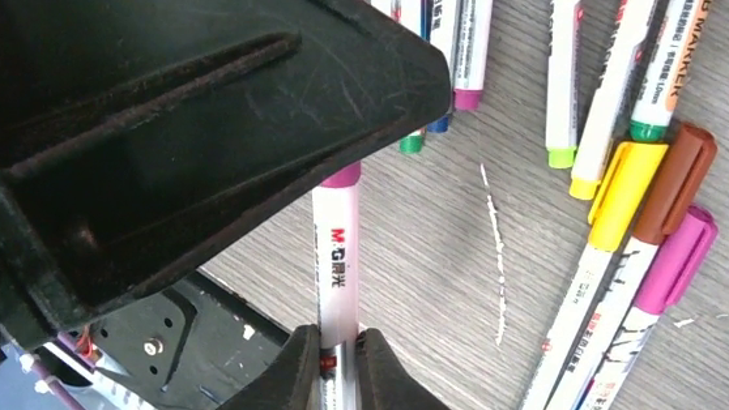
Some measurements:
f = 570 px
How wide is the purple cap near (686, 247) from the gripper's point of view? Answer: Approximately 1.4 centimetres
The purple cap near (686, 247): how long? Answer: Approximately 4.1 centimetres
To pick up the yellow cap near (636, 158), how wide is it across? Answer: Approximately 1.5 centimetres
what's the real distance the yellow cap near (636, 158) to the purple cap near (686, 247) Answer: Approximately 3.6 centimetres
